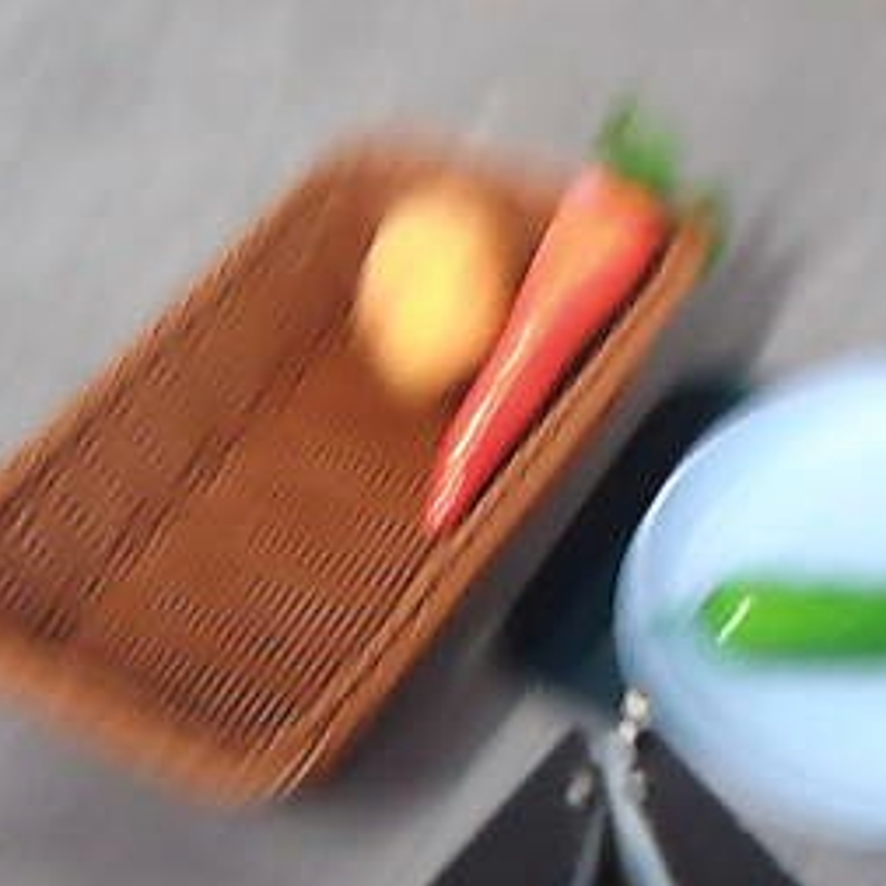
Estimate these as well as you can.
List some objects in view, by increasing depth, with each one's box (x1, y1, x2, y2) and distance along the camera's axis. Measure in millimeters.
1. orange carrot: [424, 165, 672, 536]; 595 mm
2. yellow potato: [354, 179, 515, 403]; 602 mm

